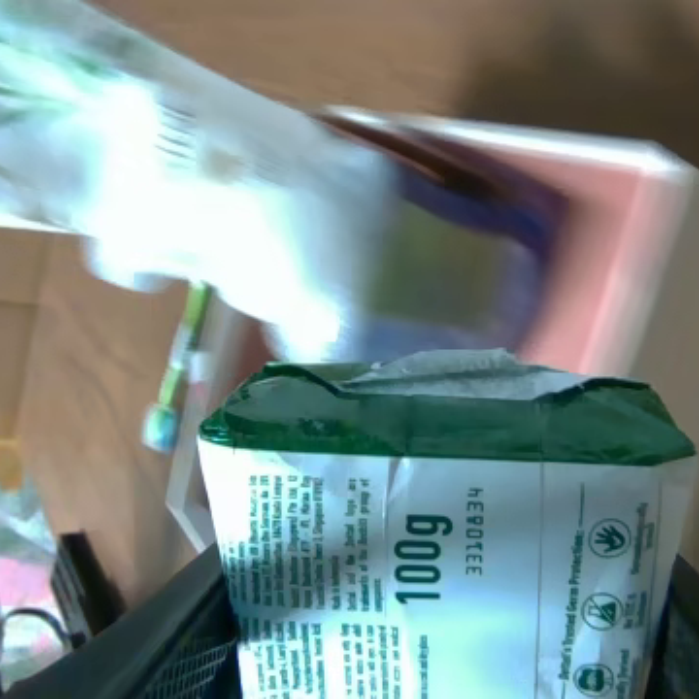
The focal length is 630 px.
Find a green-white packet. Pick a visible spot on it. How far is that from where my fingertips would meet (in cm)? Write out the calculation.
Where the fingertips would meet: pixel (437, 578), depth ≈ 9.5 cm
Green-white packet: pixel (451, 486), depth ≈ 6.7 cm
Forward = object depth - fingertip depth = 6.7 - 9.5 = -2.8 cm
Right of the fingertips ≈ 0.2 cm
Down from the fingertips ≈ -2.0 cm
Distance = √(forward² + right² + down²) = √((-2.8)² + 0.2² + (-2.0)²) = 3.4 cm
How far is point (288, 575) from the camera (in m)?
0.07
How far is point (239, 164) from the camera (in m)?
0.21
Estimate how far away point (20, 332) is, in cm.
86.0
